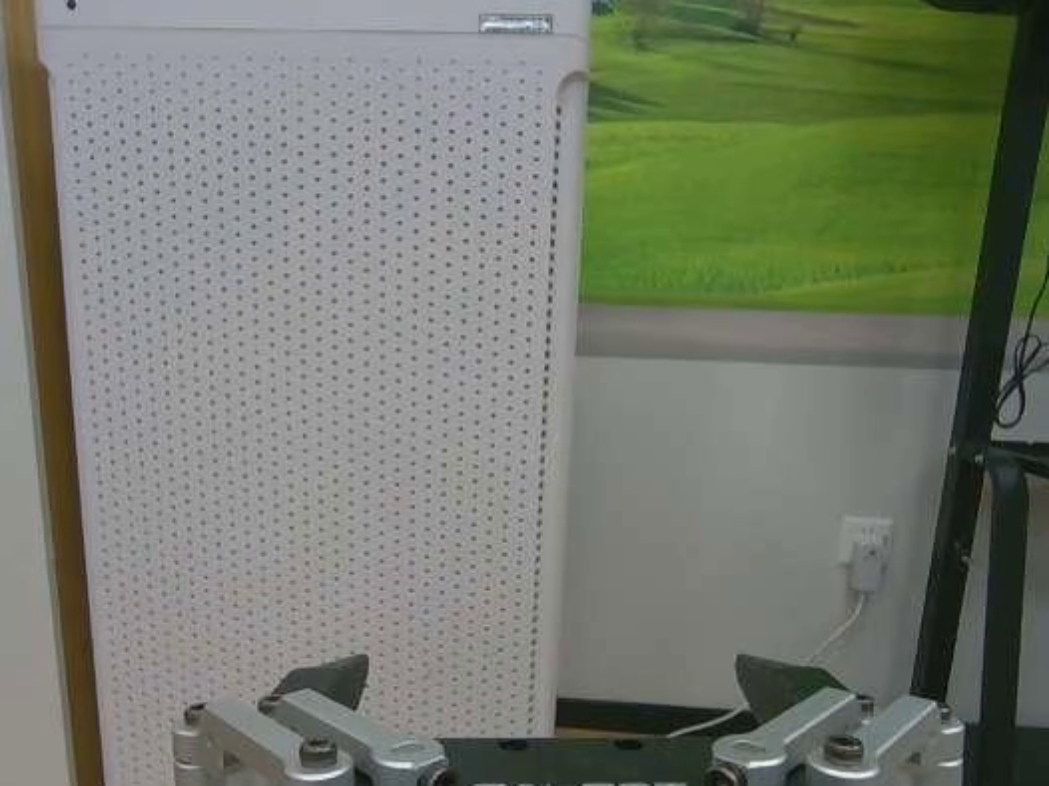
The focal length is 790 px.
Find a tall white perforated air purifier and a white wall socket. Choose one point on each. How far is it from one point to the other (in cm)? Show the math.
Tall white perforated air purifier: pixel (322, 194), depth ≈ 79.3 cm
White wall socket: pixel (858, 527), depth ≈ 134.5 cm
Gap across the image ≈ 86.4 cm
Depth gap = 134.5 − 79.3 = 55.2 cm
Total distance = √(gap across the image² + depth gap²) = √(86.4² + 55.2²) = 102.5 cm
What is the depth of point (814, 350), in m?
1.290
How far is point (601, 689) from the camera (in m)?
1.461
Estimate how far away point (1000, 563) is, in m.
1.067
